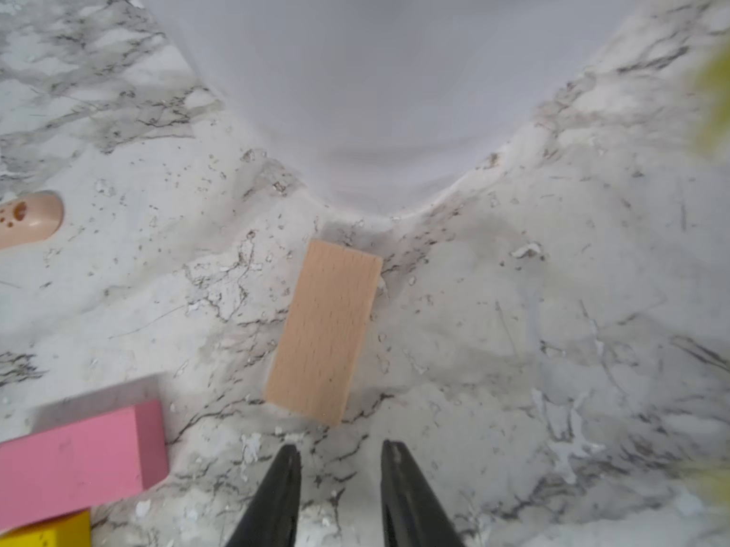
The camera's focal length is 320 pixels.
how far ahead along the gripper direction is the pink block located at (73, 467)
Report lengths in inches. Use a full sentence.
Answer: In the pointing direction, the distance still to close between the jaws and the pink block located at (73, 467) is 0.5 in.
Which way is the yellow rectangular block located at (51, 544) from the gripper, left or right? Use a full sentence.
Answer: The side of the gripper that the yellow rectangular block located at (51, 544) is on is the left.
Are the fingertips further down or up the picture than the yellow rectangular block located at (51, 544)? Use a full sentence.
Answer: The fingertips are further up in the picture.
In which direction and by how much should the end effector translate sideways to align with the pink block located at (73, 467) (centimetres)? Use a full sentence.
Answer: Taken left-right from the claw, the pink block located at (73, 467) is located 9.5 cm left.
